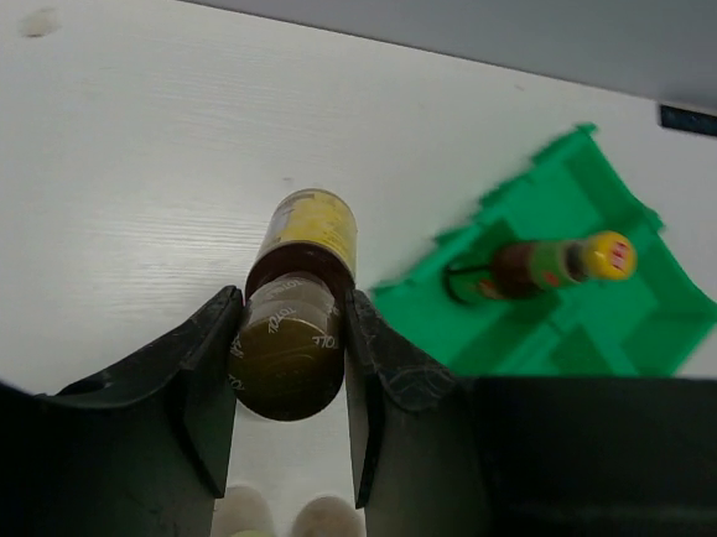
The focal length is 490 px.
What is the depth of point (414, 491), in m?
0.062
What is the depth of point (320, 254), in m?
0.147
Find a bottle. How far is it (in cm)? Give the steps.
Location: (523, 270)
Endpoints: (536, 242), (543, 291)
Size in the image = √((543 - 536)² + (291 - 242)²) = 49 px
True size ≈ 3.8 cm
Depth = focal length × true size / size in the image = 490 × 3.8 / 49 = 38.0 cm
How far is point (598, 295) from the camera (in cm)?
54.8
